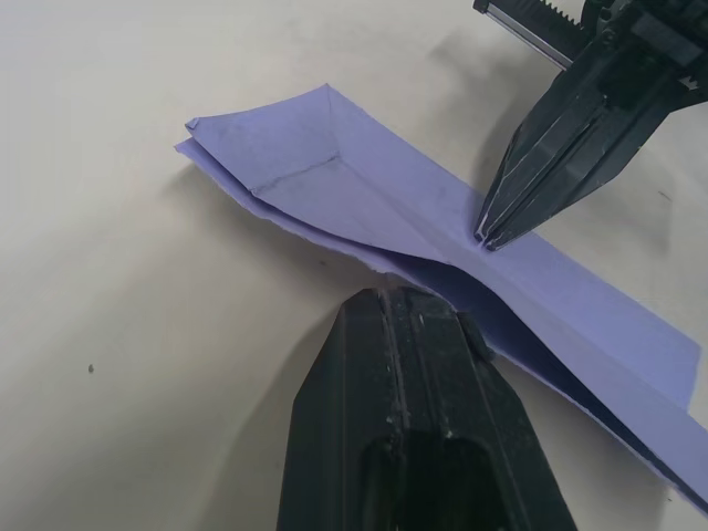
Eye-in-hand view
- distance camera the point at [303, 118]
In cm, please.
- 13 centimeters
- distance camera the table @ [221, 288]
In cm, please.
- 10 centimeters
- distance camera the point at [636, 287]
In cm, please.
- 13 centimeters
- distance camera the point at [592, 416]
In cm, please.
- 8 centimeters
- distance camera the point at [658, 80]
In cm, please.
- 12 centimeters
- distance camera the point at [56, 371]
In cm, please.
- 8 centimeters
